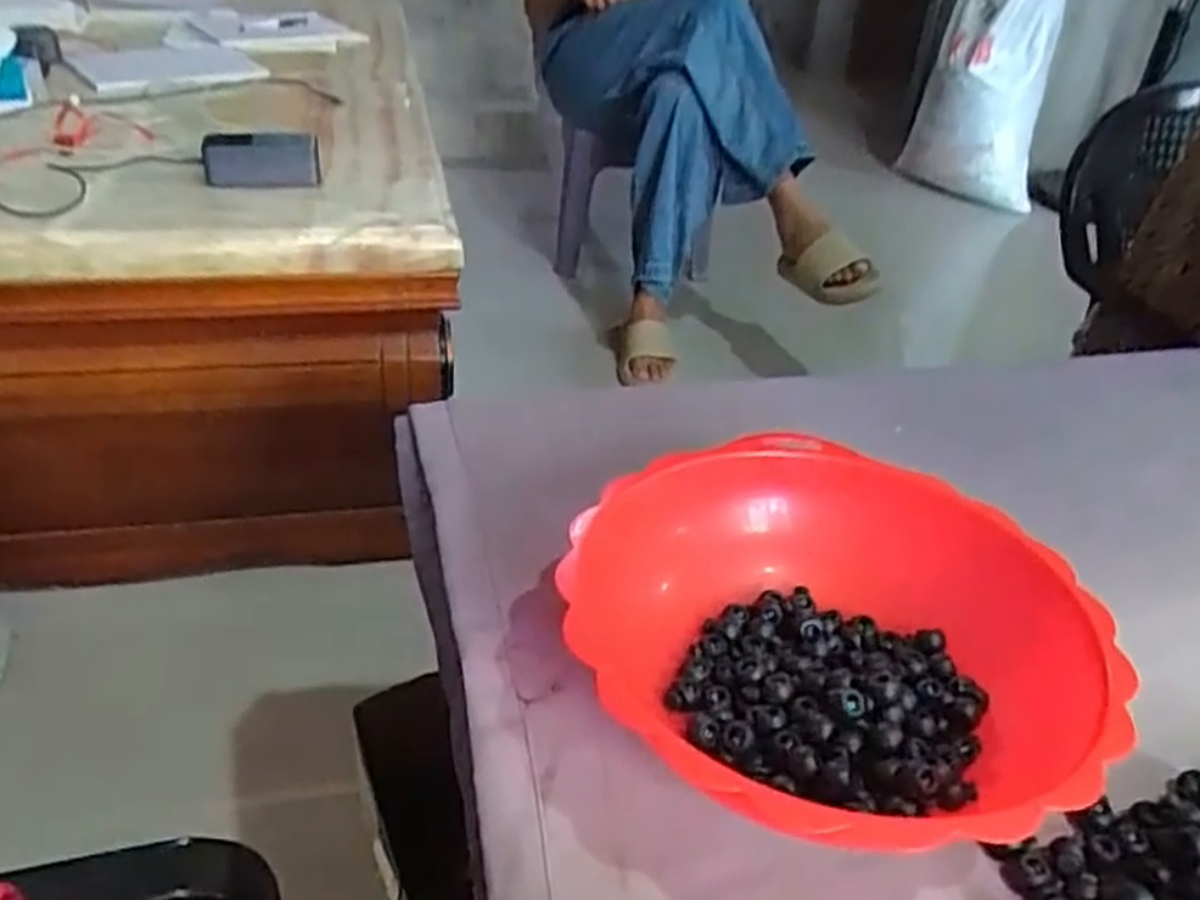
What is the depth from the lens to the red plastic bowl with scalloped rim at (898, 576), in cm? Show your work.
Opposite edges: (564, 554), (1134, 748)
Physical size across the view ≈ 28.3 cm
Size in the image = sqrt((1134 - 564)^2 + (748 - 554)^2) = 602 px
Focal length ≈ 950 px
Distance = focal length * physical size / size in the image = 950 * 28.3 / 602 = 44.7 cm
